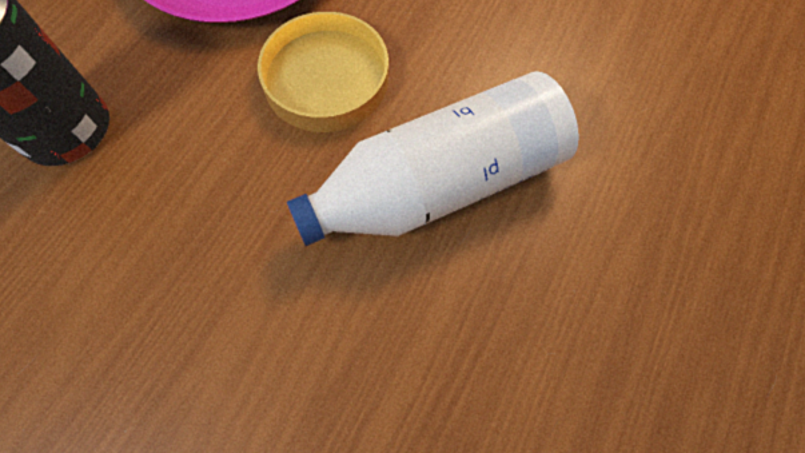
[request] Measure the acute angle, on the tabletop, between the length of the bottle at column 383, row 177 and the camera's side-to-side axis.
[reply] 26 degrees
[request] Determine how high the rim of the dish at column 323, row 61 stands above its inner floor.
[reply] 2 cm
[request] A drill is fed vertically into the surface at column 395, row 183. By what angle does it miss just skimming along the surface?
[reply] 65 degrees
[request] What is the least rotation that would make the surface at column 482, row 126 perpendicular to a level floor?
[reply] 86 degrees
